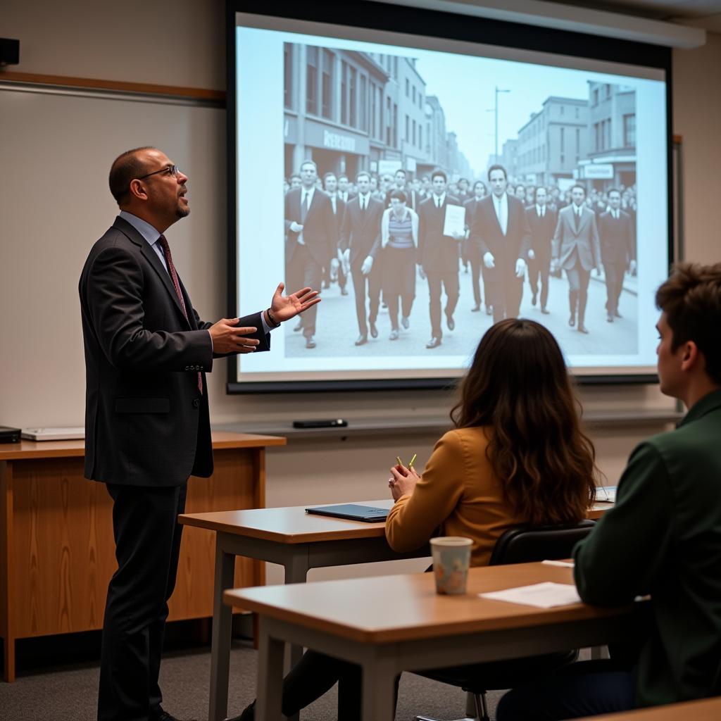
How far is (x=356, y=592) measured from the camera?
178 cm

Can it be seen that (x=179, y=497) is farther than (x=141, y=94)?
No

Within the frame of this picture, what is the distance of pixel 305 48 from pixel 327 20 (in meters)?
0.18

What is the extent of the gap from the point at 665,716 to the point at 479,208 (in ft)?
14.3

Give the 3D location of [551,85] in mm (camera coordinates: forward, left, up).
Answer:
(5695, -1066, 1534)

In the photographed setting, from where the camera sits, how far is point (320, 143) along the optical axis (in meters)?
4.99

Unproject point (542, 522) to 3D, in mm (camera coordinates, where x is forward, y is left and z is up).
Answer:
(2285, -407, -362)

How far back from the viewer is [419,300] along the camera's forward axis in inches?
208

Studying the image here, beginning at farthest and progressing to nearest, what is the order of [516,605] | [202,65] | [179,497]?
[202,65] → [179,497] → [516,605]

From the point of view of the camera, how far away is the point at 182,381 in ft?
9.93

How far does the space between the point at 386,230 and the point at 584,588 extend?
3644mm

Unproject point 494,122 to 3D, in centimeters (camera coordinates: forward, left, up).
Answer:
(552, -73, 129)

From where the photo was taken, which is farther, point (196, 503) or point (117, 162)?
point (196, 503)

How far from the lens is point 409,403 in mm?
5289

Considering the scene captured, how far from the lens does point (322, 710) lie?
3521 millimetres

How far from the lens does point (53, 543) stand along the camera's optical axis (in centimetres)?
389

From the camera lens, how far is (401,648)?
157 cm

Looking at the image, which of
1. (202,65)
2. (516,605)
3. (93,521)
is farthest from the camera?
(202,65)

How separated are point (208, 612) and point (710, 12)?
14.4 feet

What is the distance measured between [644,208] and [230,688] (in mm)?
3702

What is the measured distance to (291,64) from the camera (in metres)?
4.87

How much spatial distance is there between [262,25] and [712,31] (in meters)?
3.10
